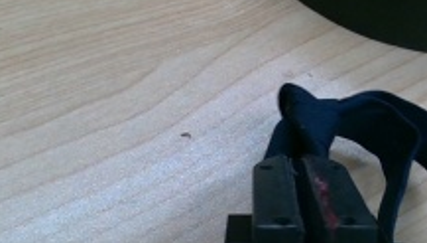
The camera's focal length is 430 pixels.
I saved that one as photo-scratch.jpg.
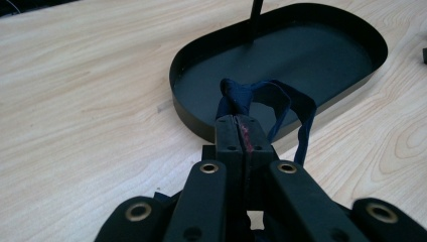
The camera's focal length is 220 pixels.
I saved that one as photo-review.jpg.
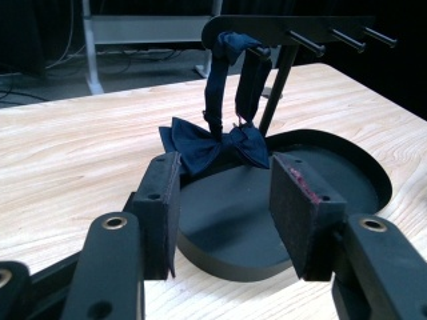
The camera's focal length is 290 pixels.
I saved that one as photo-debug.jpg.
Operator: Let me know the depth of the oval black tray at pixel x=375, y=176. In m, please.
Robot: 0.401 m
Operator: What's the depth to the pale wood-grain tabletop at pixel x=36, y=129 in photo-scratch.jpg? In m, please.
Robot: 0.127 m
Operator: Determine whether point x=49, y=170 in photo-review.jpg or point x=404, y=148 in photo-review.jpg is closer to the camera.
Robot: Point x=49, y=170 in photo-review.jpg
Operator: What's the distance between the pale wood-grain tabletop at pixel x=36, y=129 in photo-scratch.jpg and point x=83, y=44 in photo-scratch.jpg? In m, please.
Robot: 0.032 m
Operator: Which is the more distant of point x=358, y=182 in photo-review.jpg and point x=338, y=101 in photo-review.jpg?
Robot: Point x=338, y=101 in photo-review.jpg
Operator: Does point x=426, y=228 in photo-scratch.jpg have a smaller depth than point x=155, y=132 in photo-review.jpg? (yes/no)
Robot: Yes
